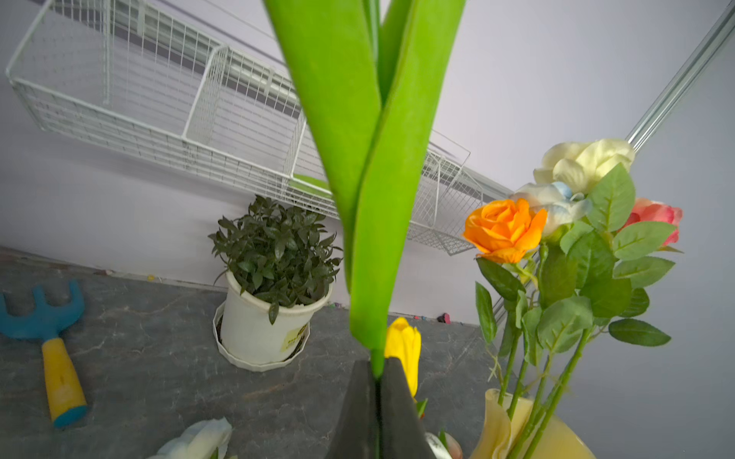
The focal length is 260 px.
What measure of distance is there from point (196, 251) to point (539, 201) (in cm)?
55.1

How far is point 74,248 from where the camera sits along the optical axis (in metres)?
0.432

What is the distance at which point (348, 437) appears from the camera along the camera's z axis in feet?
0.198

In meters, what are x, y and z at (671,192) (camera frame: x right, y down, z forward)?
(0.679, -0.072, 0.580)

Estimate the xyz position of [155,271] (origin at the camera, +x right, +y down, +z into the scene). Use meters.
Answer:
(-0.400, 0.079, 0.480)

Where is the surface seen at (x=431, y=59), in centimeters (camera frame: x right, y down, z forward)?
(1.1, -3.0, 4.9)

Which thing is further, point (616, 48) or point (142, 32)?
point (616, 48)

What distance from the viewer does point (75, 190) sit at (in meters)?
0.399

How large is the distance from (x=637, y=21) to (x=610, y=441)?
0.829m

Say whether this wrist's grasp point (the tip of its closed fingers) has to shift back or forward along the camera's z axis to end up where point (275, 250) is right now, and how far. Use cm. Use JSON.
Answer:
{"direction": "forward", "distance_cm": 24.7}

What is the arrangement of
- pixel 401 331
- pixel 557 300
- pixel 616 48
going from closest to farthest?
1. pixel 401 331
2. pixel 557 300
3. pixel 616 48

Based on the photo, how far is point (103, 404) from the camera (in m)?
0.305

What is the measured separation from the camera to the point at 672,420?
490 millimetres

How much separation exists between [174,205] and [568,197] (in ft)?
1.872

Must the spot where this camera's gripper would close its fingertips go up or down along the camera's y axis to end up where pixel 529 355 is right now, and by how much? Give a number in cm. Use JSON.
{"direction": "down", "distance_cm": 6.9}

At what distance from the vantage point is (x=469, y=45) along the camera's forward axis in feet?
1.477

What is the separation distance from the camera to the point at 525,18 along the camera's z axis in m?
0.457

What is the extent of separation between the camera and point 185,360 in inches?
15.05

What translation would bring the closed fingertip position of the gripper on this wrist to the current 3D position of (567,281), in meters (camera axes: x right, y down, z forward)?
(0.190, -0.001, 0.153)

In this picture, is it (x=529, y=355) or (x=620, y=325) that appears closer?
(x=529, y=355)

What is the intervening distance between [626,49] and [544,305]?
2.104 ft

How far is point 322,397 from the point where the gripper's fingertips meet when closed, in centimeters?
40.3

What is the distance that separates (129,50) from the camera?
13.60 inches

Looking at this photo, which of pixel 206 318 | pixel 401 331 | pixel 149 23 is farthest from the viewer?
pixel 206 318

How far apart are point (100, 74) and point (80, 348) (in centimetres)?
34.3

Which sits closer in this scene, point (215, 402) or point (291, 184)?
point (291, 184)

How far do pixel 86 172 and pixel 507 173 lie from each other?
781 mm
